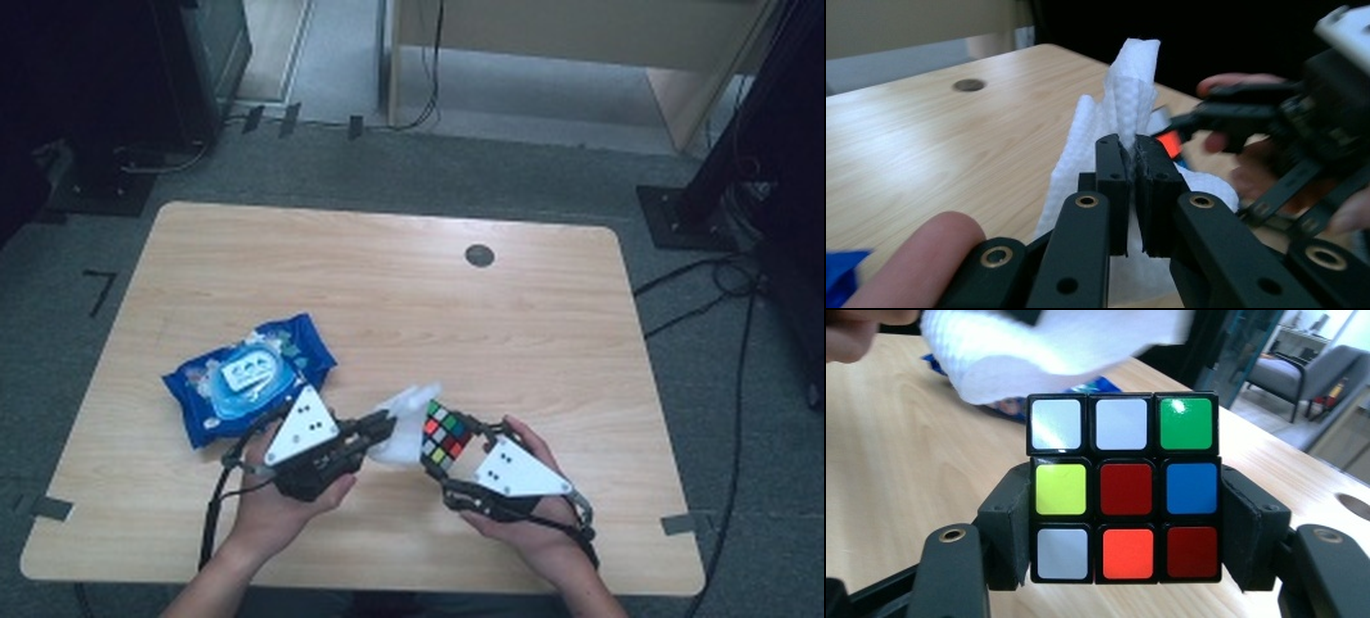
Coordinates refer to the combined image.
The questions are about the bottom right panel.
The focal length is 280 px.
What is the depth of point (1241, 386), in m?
1.859
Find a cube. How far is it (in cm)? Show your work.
Pixel: (1124, 486)
Opposite edges: (1122, 393), (1125, 582)
Span in the image = √((1125 - 1122)² + (582 - 393)²) = 189 px
True span ≈ 5.6 cm
Depth = focal length · true span / span in the image = 280 · 5.6 / 189 = 8.3 cm
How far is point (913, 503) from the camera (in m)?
0.184
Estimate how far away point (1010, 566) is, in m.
0.071
